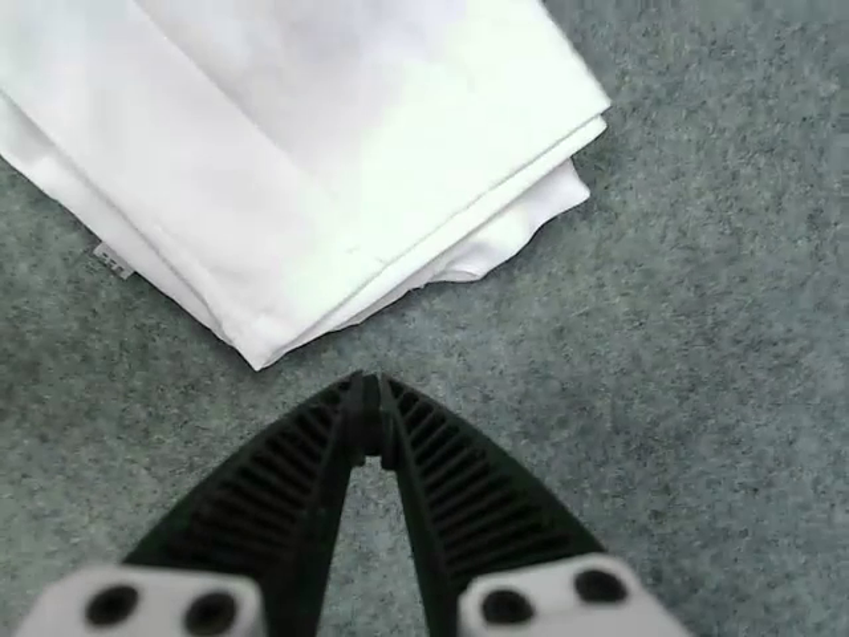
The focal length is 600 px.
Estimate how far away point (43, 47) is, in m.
0.185
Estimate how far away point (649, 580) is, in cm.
26.5
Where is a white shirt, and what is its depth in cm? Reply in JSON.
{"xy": [304, 158], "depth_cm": 20.0}
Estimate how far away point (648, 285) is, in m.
0.229
